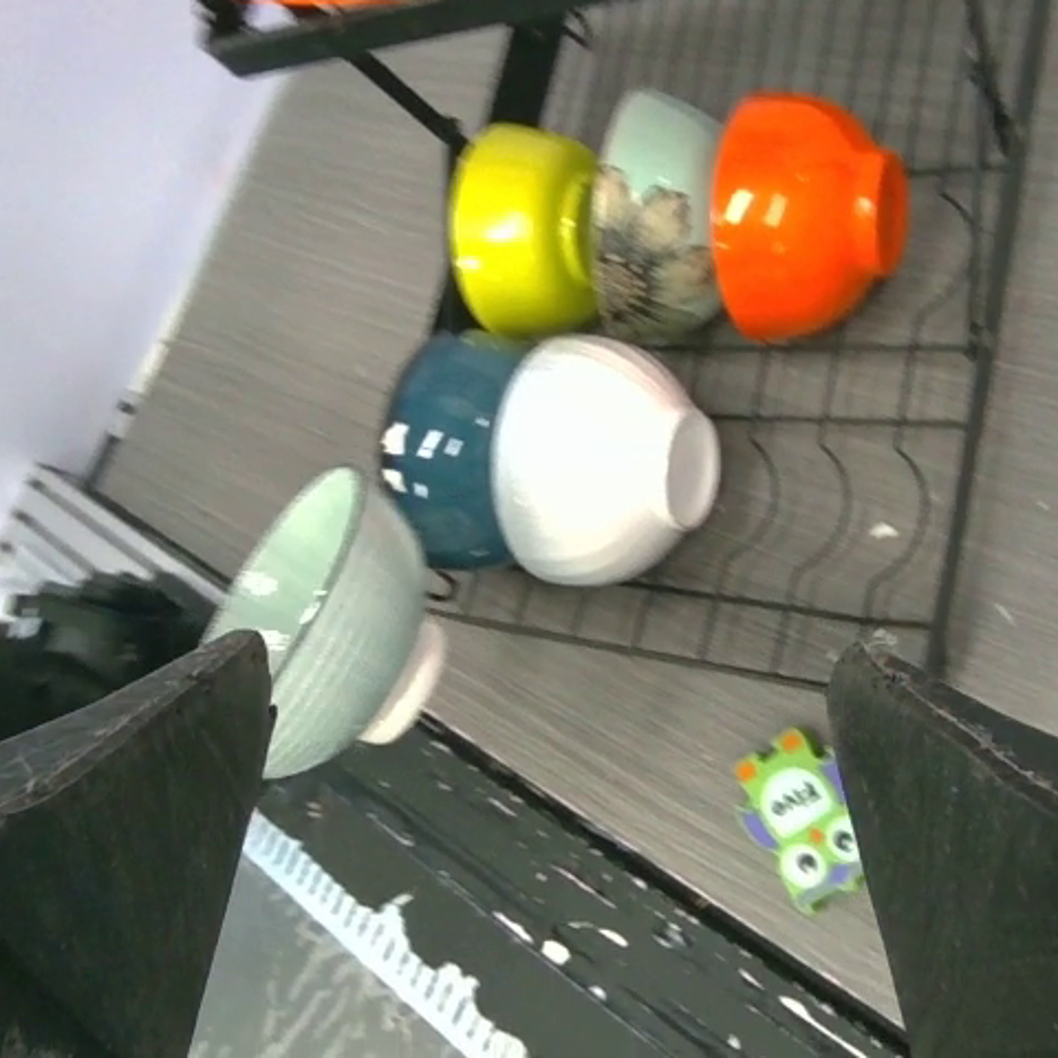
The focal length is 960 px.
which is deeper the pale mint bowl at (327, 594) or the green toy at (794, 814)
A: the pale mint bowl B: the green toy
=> B
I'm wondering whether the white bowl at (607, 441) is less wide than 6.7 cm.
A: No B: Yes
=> A
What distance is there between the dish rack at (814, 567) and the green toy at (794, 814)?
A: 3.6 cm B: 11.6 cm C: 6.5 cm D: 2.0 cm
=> B
